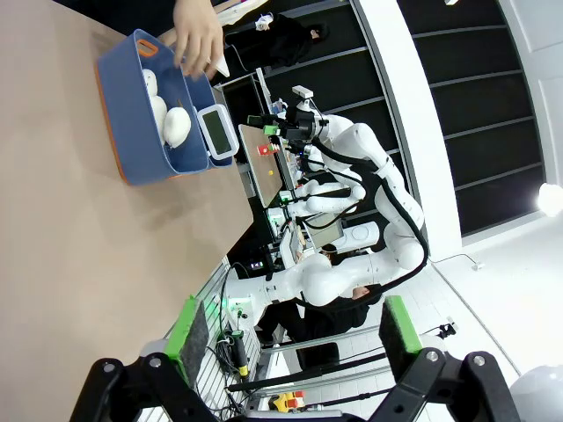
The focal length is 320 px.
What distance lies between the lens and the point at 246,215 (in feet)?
3.90

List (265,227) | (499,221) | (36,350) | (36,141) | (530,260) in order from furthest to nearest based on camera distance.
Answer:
1. (499,221)
2. (530,260)
3. (265,227)
4. (36,141)
5. (36,350)

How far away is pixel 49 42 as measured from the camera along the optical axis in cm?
34.3

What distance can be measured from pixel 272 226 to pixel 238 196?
1.04m

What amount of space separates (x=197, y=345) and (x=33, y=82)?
42.4 cm

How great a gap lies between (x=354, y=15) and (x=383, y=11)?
0.39 metres

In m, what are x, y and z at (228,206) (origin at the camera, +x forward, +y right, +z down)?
(1.011, -0.166, -0.031)

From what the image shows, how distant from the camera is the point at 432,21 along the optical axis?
343.1 centimetres

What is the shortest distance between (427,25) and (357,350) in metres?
4.19

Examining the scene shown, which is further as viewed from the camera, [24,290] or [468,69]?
[468,69]

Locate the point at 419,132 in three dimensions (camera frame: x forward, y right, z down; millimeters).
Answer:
(3913, 1866, -1121)

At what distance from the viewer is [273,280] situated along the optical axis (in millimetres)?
1127

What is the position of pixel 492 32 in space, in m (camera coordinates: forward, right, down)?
(3.352, 3.081, -2.657)

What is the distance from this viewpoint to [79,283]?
34.3 centimetres

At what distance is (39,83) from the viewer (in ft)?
1.06

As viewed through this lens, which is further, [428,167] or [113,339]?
[428,167]

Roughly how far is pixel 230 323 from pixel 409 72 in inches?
155.74

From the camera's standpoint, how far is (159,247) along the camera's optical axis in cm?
55.8

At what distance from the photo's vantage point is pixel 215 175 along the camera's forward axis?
3.165ft

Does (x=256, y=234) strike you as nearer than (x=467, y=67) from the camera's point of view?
Yes

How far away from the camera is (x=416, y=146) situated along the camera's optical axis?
397.2 cm

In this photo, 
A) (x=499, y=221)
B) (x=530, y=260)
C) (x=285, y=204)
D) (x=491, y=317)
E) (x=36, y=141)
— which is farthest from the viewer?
(x=499, y=221)

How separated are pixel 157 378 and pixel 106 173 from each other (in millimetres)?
453
